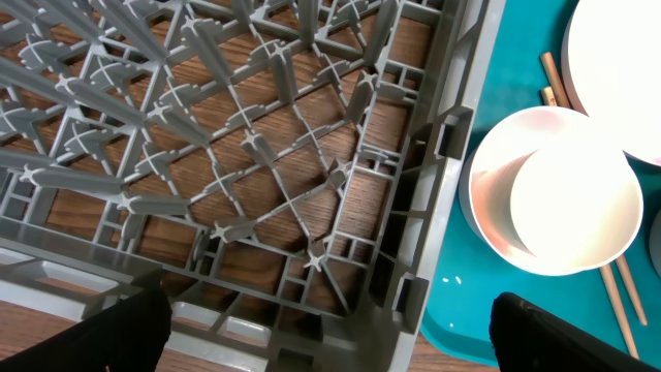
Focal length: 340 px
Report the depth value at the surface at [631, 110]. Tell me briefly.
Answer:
285 mm or so.
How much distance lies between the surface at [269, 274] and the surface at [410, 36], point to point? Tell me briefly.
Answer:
Around 231 mm, point to point.
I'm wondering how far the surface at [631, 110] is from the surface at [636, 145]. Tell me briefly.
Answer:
Around 31 mm, point to point.
